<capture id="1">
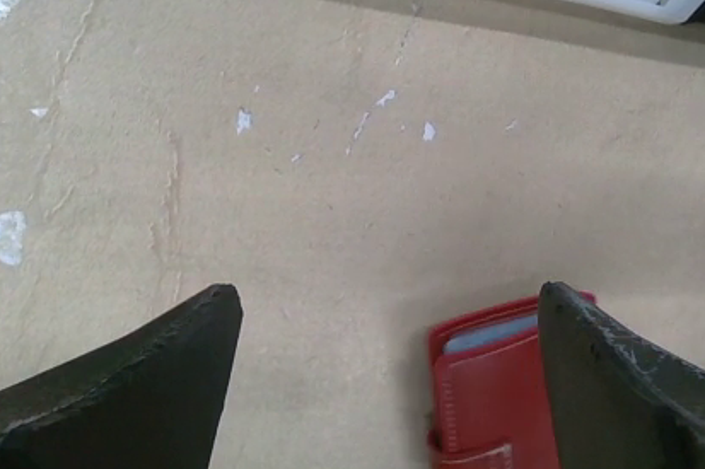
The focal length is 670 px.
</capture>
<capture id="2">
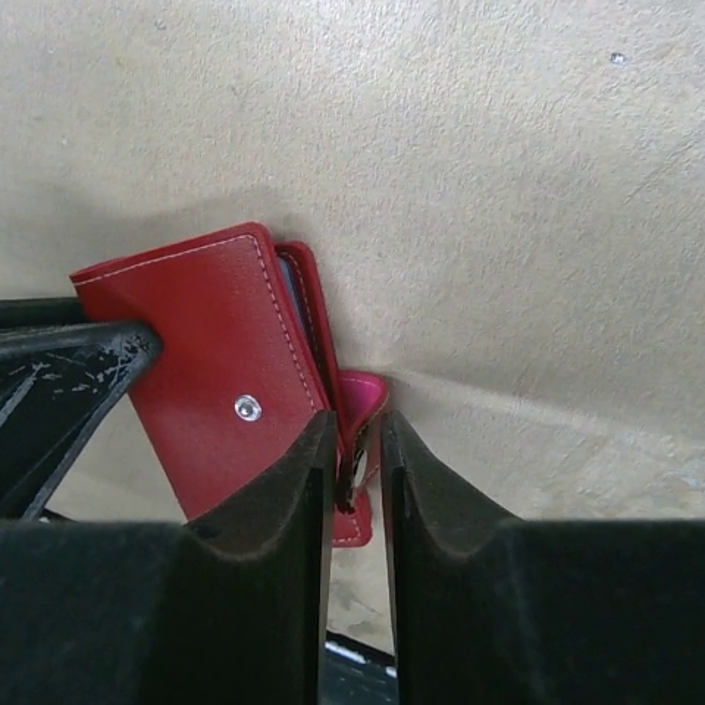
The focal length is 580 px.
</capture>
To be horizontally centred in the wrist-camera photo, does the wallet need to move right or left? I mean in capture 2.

right

